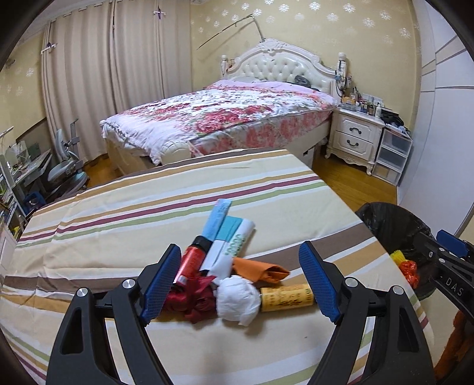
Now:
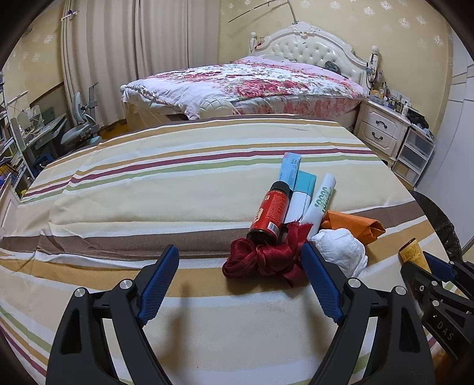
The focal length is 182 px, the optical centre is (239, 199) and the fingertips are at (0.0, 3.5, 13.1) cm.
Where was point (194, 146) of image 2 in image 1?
[145, 199]
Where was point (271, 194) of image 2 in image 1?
[188, 249]
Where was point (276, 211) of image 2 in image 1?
[188, 264]
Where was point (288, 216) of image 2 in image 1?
[201, 265]
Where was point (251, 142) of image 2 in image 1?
[192, 190]
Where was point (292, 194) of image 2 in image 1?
[211, 244]
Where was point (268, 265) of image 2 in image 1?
[172, 307]
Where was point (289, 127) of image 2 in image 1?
[232, 167]
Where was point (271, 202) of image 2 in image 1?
[185, 256]
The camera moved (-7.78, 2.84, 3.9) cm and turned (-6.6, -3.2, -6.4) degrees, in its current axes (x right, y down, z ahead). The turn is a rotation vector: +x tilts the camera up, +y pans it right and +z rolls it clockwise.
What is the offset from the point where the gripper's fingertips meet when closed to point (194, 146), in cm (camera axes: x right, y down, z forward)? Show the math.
In image 1: (145, 199)
Lens distortion: too large to triangulate
Depth ≈ 25.8 cm
Right of the camera ≈ -6.7 cm
Down from the camera ≈ -7.8 cm
Offset = (right, down, depth) - fingertips = (-6.7, -7.8, 25.8) - (0.0, 3.5, 13.1) = (-6.7, -11.3, 12.7) cm
If I closed now, would that point be between the fingertips? no
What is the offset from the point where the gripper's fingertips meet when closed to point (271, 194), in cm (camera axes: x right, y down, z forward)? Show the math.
In image 1: (188, 249)
Lens distortion: small
Corrected for the turn = (188, 249) rotated by (6.6, 3.2, 6.4) degrees = (196, 221)
Disparity in x = 196 - 271 = -75 px
Pixels from centre = 196 - 239 = -43 px
Depth = (focal length × move right - pixels from centre × move ahead) / disparity = (182 × (-7.78) - (-43) × 3.9) / (-75) = (-1415.96 - (-167.7)) / (-75) = -1248.26 / (-75) = 16.6 cm
Right of the camera = (x - centre x) × depth / focal length = (271 - 239) × 16.6 / 182 = 2.9 cm
Down from the camera = (y - centre y) × depth / focal length = (194 - 199) × 16.6 / 182 = -0.5 cm
Offset = (right, down, depth) - fingertips = (2.9, -0.5, 16.6) - (0.0, 3.5, 13.1) = (2.9, -4.0, 3.5) cm
If I closed now, would that point be between the fingertips? no
